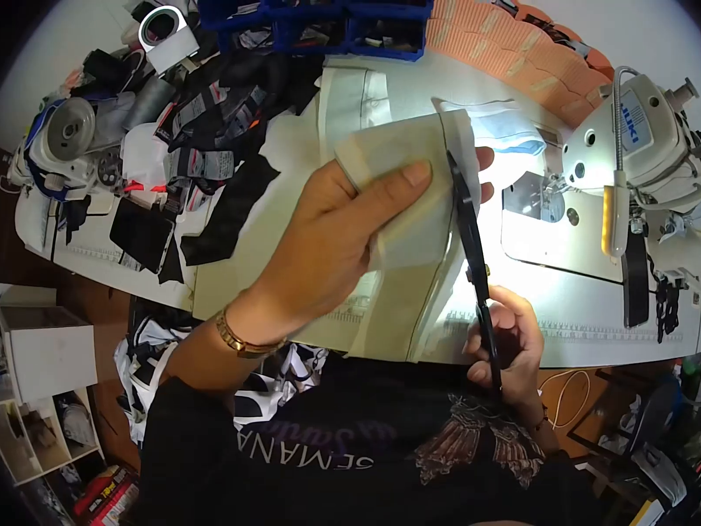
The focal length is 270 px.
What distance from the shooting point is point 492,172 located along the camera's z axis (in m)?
0.270

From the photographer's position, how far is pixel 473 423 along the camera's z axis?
0.614 ft

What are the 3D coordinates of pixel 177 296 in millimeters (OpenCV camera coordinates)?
(-227, 40, 295)

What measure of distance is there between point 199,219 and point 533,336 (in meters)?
0.385

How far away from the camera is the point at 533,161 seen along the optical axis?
0.882 ft

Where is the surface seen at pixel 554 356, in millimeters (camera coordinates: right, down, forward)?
(249, 113, 244)

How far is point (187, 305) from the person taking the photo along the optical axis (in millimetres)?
295

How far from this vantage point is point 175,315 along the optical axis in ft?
1.652

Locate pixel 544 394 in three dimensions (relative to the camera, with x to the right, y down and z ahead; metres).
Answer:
(0.825, 0.558, 0.820)

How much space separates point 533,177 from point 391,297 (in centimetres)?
24.5

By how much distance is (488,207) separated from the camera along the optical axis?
27.3 cm

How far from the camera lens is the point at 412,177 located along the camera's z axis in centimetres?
12.6

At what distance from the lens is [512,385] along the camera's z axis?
17.5cm

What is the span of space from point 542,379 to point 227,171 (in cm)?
125.1

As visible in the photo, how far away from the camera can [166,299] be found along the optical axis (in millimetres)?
299
